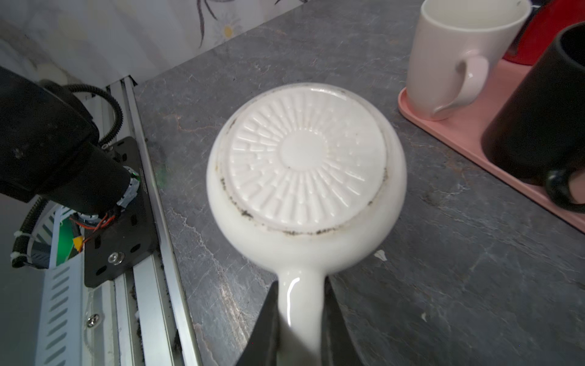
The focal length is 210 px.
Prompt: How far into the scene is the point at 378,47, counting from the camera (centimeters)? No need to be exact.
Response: I'd estimate 36 centimeters.

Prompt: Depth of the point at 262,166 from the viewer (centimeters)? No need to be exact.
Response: 9 centimeters from the camera.

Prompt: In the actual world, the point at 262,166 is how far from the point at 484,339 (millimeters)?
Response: Somewhere around 194 millimeters.

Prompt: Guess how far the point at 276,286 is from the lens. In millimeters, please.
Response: 76 millimeters from the camera.

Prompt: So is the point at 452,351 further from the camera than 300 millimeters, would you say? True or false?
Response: False.

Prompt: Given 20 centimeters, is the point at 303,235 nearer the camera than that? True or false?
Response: True.

